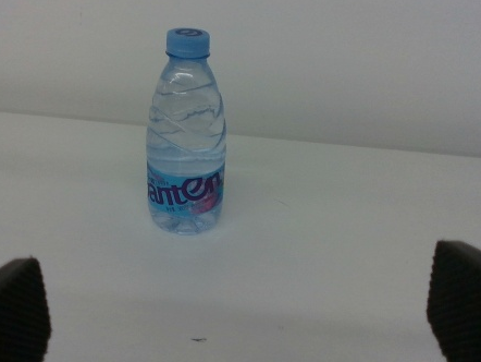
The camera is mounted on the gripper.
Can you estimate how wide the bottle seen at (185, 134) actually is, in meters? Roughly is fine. The bottle seen at (185, 134): about 0.06 m.
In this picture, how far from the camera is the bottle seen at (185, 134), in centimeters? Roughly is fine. Depth: 36 cm.
